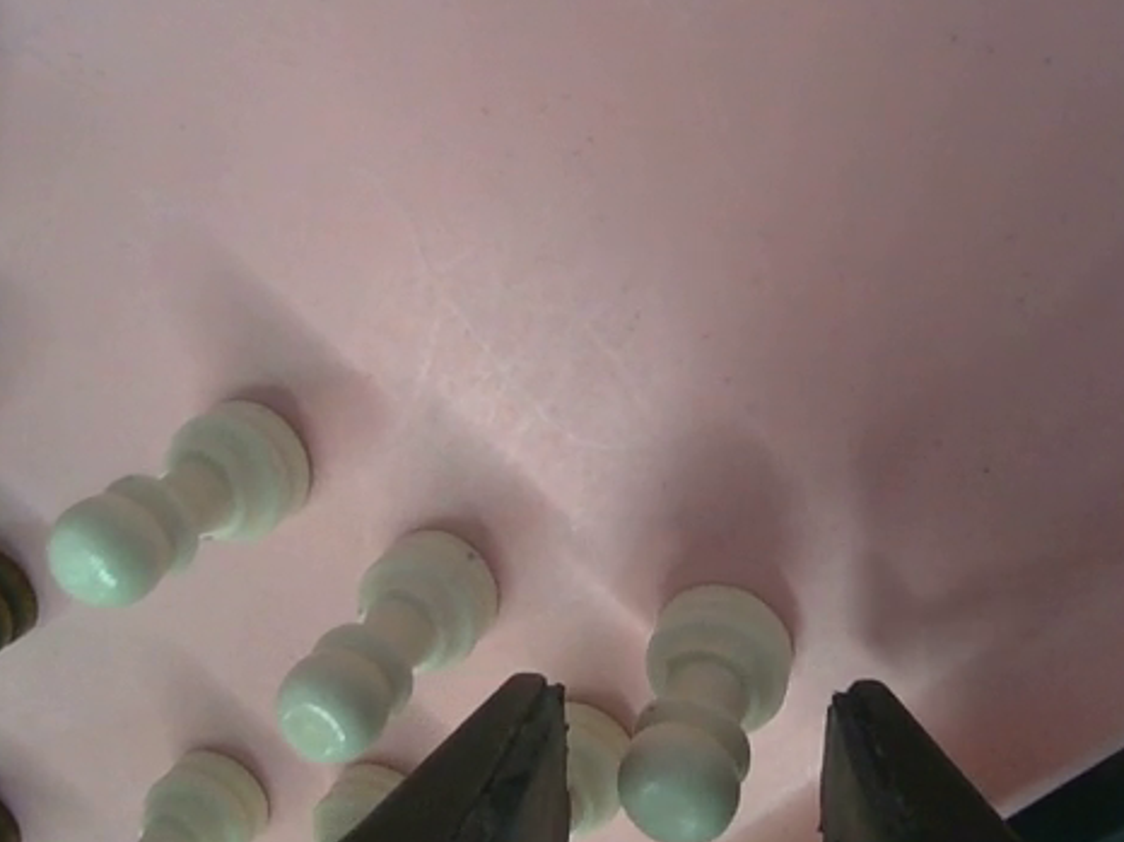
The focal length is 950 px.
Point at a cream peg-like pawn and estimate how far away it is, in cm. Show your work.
Position in the image: (239, 469)
Edges: (53, 574), (300, 437)
Size in pixels = √((300 − 53)² + (574 − 437)²) = 282 px
Actual size ≈ 2.9 cm
Distance = focal length × actual size ÷ size in pixels = 950 × 2.9 ÷ 282 = 9.8 cm
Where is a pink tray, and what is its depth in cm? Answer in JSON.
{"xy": [915, 227], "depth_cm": 8.9}
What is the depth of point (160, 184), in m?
0.106
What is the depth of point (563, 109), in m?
0.093
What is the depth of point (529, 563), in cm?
11.1
